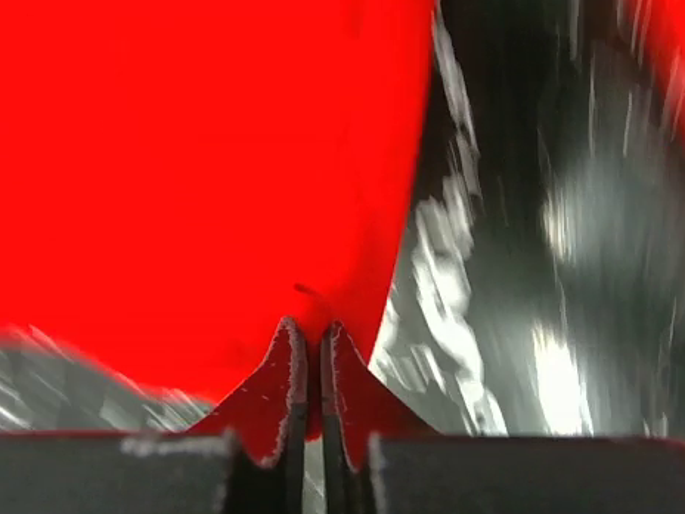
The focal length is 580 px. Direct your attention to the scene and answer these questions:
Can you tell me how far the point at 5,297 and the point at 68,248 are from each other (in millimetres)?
51

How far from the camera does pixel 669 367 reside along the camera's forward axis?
0.854ft

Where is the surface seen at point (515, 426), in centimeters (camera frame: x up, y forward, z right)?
(-8.3, 28.7, 8.5)

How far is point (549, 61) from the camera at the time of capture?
0.247 m

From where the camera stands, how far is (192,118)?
0.898ft

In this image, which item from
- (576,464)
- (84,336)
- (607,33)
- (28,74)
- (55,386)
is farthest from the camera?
(55,386)

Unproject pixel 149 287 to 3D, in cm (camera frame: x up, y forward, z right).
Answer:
(-1.6, 29.5, -10.0)

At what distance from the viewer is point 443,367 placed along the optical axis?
290mm

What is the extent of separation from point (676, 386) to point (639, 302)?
0.138 ft

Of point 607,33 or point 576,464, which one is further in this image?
point 607,33

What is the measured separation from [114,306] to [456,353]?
17.8 cm

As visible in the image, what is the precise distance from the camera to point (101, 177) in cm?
28.7

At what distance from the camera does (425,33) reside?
251 mm

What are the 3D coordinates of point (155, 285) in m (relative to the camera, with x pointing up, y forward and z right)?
(-0.015, 0.294, -0.096)

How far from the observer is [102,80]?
0.910 feet

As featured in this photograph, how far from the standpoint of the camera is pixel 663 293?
255 millimetres

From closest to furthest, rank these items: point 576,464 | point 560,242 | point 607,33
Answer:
point 576,464
point 607,33
point 560,242

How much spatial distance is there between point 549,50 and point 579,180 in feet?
0.186

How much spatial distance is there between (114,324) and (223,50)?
15.2 cm

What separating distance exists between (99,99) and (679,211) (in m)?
0.270

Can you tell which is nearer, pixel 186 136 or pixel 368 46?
pixel 368 46

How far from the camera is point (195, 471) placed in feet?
0.108

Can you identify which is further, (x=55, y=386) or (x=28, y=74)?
(x=55, y=386)
